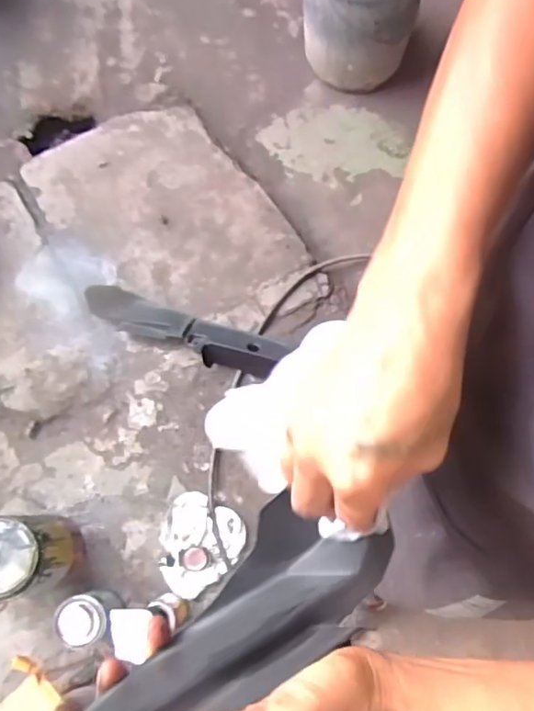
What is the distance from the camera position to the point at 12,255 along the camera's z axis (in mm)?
1413

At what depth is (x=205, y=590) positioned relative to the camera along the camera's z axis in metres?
1.201

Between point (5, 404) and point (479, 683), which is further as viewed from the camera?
point (5, 404)

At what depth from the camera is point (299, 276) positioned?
4.528 ft

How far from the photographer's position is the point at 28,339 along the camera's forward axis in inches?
54.00

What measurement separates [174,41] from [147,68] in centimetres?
9.8

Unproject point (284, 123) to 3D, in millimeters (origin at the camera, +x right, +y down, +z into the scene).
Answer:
(50, -595, 1548)

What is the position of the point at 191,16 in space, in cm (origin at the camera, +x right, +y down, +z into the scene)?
(-19.6, -90.3, 165.4)

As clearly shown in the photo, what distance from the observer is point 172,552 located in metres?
1.213

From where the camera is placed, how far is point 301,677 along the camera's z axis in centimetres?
22.8

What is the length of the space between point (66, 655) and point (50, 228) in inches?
39.02

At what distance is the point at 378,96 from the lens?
1.489m

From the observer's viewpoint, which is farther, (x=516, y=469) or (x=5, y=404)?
(x=5, y=404)

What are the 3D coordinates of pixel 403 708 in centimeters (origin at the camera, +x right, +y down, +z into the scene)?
(6.3, 16.2, 23.8)

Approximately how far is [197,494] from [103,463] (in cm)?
23.2

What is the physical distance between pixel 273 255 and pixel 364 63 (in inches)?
19.51

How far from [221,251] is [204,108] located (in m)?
0.428

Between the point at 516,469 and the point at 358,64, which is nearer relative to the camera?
the point at 516,469

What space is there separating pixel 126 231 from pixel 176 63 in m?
0.512

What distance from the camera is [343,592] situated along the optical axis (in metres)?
0.312

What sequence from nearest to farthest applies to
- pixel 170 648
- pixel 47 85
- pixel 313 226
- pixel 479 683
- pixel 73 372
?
pixel 479 683, pixel 170 648, pixel 73 372, pixel 313 226, pixel 47 85

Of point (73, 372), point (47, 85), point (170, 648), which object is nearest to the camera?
point (170, 648)

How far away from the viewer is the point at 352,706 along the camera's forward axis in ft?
0.736
